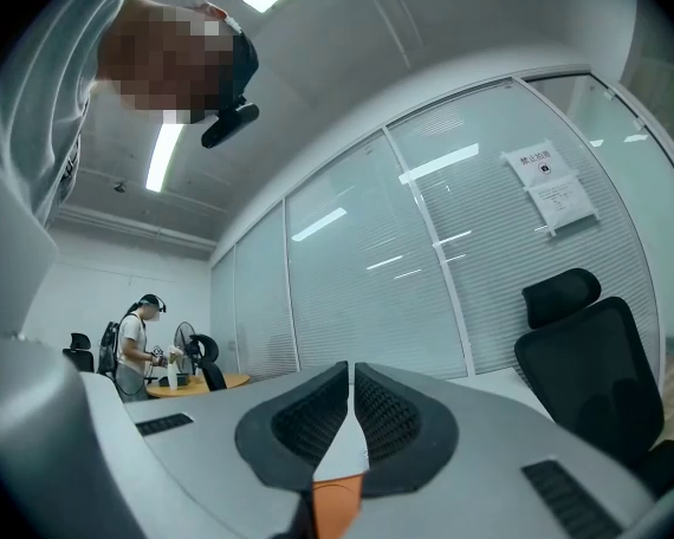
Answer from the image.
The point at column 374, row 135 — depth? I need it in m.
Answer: Approximately 1.26 m.
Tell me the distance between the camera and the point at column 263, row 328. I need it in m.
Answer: Approximately 1.72 m.
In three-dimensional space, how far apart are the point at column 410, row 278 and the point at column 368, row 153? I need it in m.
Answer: Approximately 1.05 m.
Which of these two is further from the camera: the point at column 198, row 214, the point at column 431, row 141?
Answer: The point at column 198, row 214.
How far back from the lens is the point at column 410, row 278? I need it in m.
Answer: Approximately 0.92 m.
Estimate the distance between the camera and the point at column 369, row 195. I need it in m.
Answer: Approximately 1.18 m.
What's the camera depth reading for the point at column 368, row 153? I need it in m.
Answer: Approximately 1.26 m.
